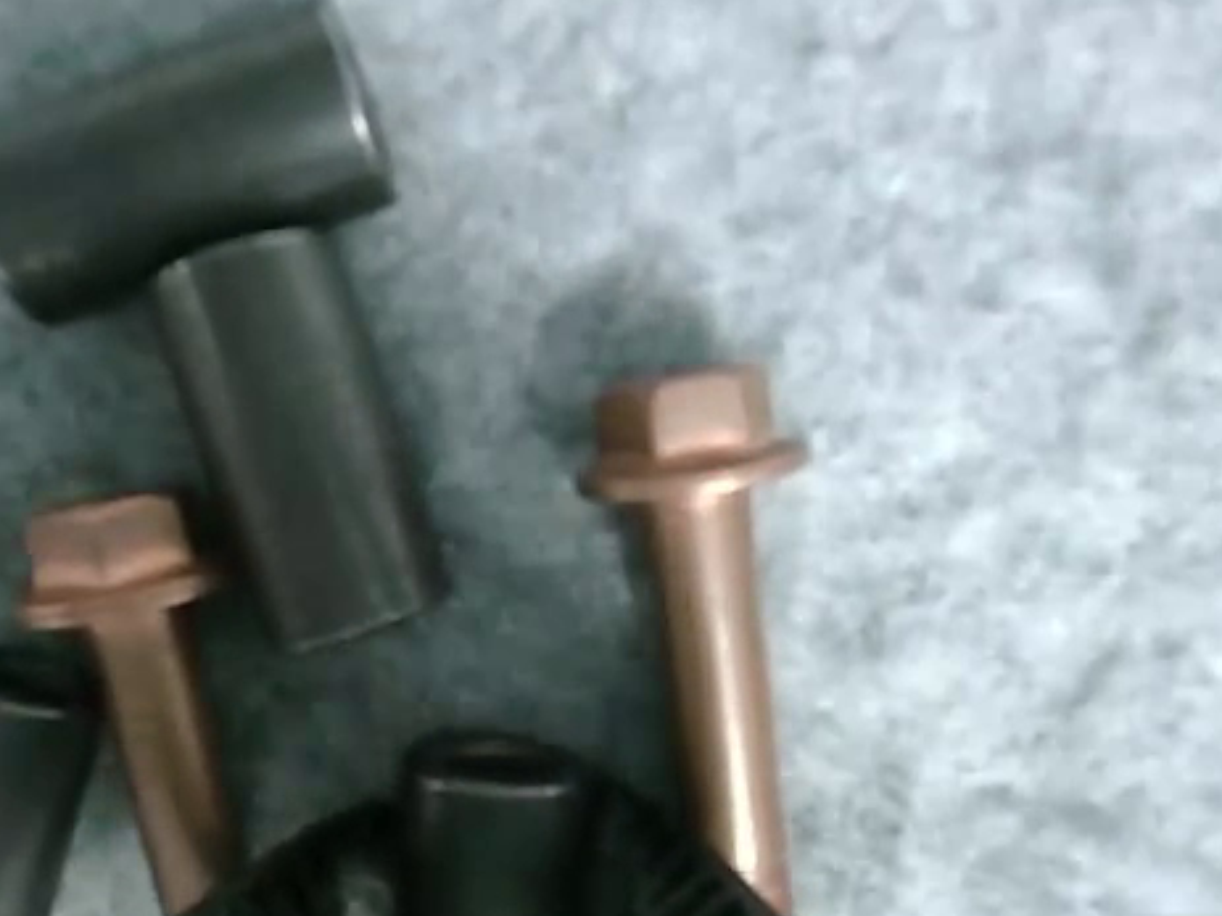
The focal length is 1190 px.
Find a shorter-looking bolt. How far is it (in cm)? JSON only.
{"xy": [146, 674], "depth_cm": 10.7}
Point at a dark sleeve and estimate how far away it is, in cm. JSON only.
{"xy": [481, 912], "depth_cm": 10.6}
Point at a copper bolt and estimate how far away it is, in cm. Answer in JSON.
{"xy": [711, 648], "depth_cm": 10.6}
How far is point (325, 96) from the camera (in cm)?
9.4
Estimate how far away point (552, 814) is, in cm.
10.5
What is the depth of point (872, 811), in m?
0.12
